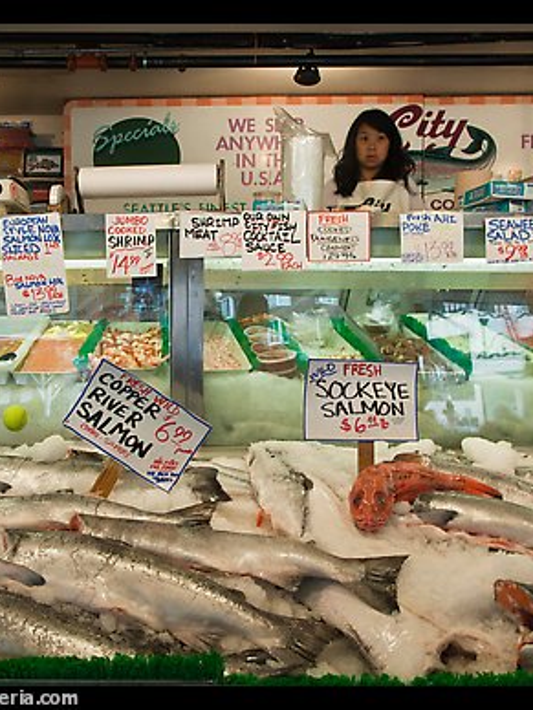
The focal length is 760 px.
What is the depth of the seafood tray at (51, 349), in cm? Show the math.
Edge pixels: (16, 370), (95, 322)
Physical size ≈ 32.9 cm
Size in the image = √((95 − 16)² + (370 − 322)²) = 92 px
Depth = focal length × physical size / size in the image = 760 × 32.9 / 92 = 271.8 cm
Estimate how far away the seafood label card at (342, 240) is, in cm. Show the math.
Edge pixels: (307, 236), (370, 236)
Physical size ≈ 19.1 cm
Size in the image = 370 − 307 = 63 px
Depth = focal length × physical size / size in the image = 760 × 19.1 / 63 = 230.4 cm
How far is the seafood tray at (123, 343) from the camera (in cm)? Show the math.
Edge pixels: (78, 352), (167, 353)
Physical size ≈ 30.8 cm
Size in the image = √((167 − 78)² + (353 − 352)²) = 89 px
Depth = focal length × physical size / size in the image = 760 × 30.8 / 89 = 263.0 cm
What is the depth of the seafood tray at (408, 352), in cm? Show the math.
Edge pixels: (361, 325), (467, 378)
Physical size ≈ 42.9 cm
Size in the image = √((467 − 361)² + (378 − 325)²) = 119 px
Depth = focal length × physical size / size in the image = 760 × 42.9 / 119 = 274.0 cm
